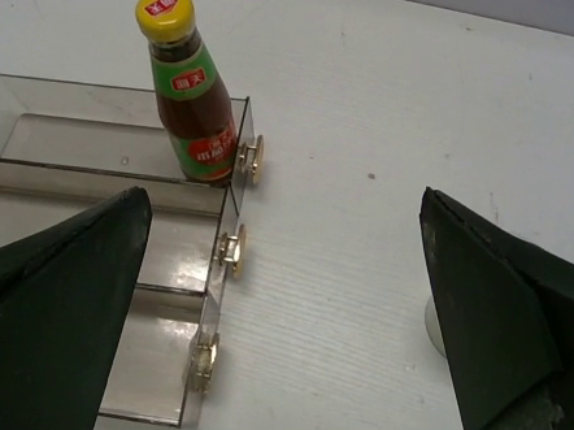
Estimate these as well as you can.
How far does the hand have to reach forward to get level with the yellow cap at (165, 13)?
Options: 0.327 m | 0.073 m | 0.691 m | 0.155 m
0.155 m
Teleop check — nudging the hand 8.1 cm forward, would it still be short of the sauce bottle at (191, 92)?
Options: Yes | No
Yes
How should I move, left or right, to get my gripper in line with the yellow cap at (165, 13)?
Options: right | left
left
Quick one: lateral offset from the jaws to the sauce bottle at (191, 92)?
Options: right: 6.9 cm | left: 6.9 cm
left: 6.9 cm
